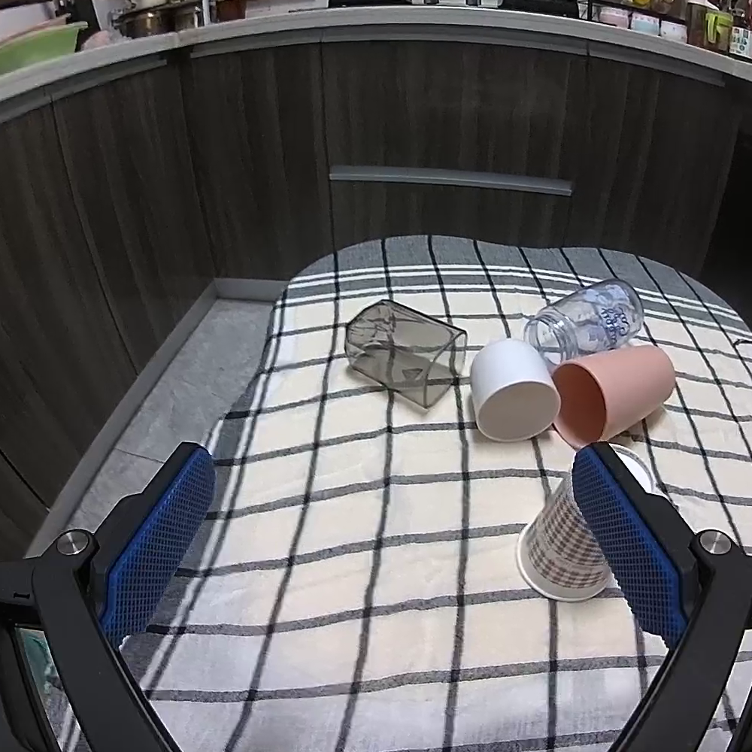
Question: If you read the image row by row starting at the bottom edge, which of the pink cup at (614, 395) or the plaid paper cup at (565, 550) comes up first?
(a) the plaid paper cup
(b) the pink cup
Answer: (a)

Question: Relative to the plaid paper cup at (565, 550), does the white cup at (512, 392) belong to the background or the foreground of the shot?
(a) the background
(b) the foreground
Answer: (a)

